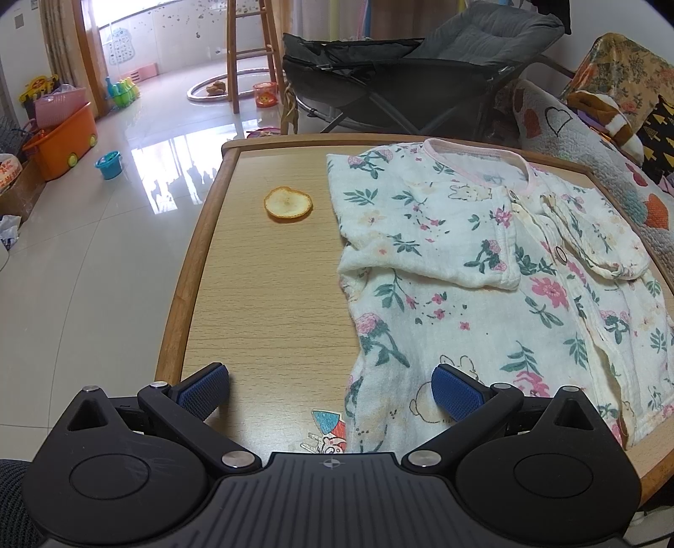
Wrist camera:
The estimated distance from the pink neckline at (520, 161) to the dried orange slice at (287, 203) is 26.1 centimetres.
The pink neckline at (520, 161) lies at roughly 28.5 centimetres from the camera.
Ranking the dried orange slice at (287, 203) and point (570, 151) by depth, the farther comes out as point (570, 151).
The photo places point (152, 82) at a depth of 245.9 centimetres.
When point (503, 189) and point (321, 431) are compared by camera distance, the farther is point (503, 189).
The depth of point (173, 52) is 258.7 centimetres.
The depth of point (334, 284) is 19.2 centimetres.
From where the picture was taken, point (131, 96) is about 199.2 centimetres away.
